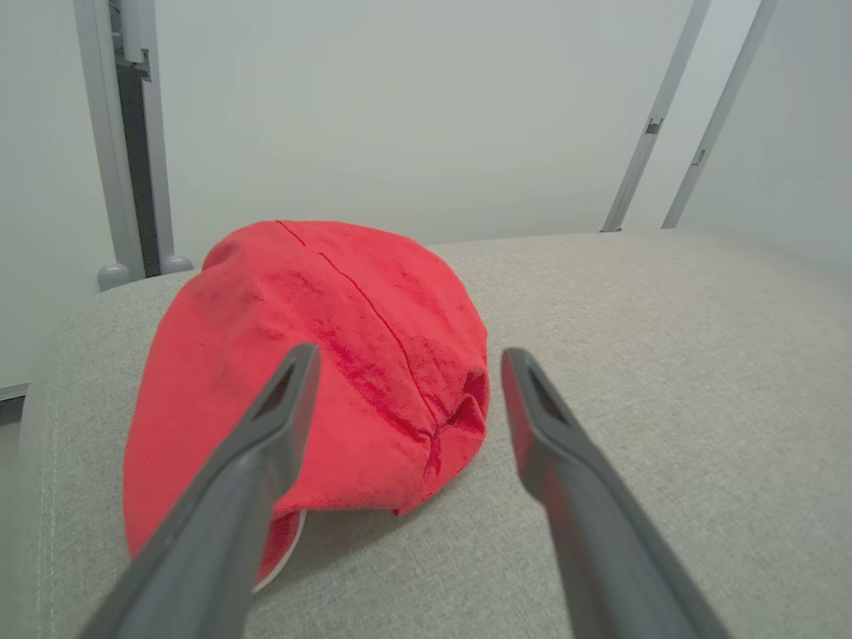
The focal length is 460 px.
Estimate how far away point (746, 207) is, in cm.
98.6
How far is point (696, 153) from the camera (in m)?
1.07
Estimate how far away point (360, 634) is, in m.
0.17
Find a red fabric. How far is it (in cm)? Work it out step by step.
Location: (335, 285)
Opposite edges: (143, 376), (485, 419)
Apparent size = sqrt((485 - 143)^2 + (419 - 376)^2) = 345 px
Physical size: about 16.7 cm
Depth = focal length * physical size / apparent size = 460 * 16.7 / 345 = 22.3 cm
